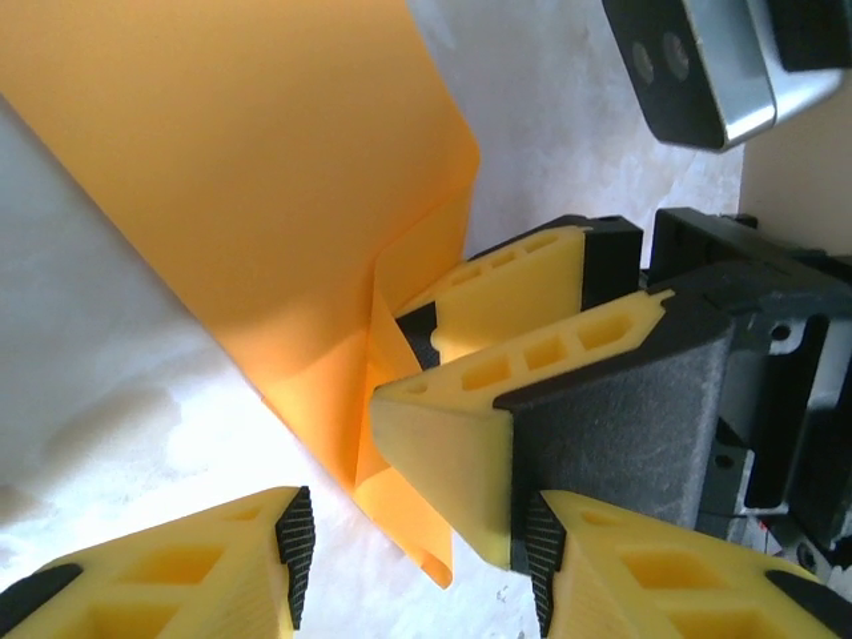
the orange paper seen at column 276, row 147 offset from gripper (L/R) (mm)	left: 34
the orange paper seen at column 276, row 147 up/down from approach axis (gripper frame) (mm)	up: 56
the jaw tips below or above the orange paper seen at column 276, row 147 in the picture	below
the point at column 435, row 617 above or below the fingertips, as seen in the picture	below
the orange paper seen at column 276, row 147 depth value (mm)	122
